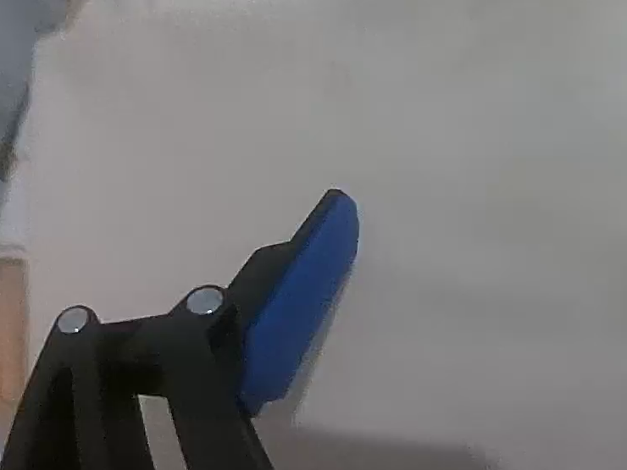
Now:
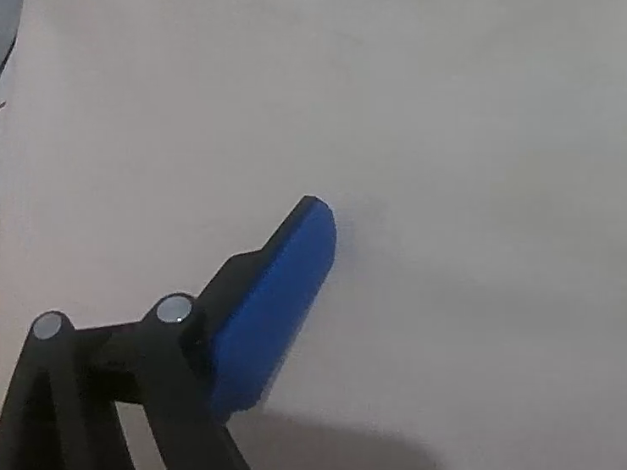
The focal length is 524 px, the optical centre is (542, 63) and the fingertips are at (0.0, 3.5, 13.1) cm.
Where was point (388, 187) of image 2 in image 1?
[385, 200]
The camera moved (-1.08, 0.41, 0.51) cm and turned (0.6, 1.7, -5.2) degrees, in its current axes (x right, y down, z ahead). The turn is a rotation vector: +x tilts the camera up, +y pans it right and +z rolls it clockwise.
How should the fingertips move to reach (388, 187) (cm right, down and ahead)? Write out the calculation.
In image 1: (385, 200)
Lens distortion: too large to triangulate
Depth ≈ 10.5 cm
Right of the camera ≈ -3.3 cm
Down from the camera ≈ 2.6 cm
Offset = (right, down, depth) − fingertips = (-3.3, 2.6, 10.5) − (0.0, 3.5, 13.1) = (-3.3, -0.9, -2.6) cm
Between the fingers? maybe
